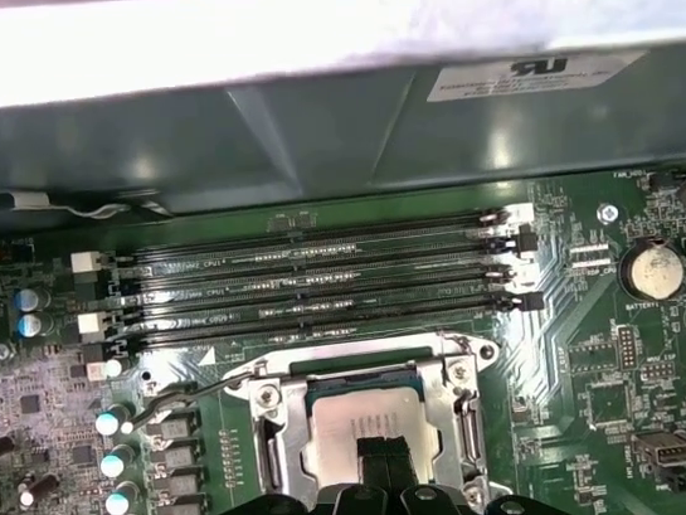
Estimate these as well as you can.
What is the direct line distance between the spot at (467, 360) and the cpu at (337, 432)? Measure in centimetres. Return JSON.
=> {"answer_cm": 5.3}
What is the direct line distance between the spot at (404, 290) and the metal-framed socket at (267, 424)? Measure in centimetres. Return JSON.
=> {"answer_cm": 7.0}
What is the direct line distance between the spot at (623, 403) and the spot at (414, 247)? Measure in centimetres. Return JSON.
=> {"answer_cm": 10.1}
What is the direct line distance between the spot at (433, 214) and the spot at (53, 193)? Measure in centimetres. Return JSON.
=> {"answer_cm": 12.3}
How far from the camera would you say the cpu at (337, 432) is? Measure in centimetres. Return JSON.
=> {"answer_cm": 17.6}
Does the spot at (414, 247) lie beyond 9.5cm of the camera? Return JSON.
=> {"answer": true}
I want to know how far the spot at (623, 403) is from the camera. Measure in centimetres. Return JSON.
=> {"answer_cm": 18.7}
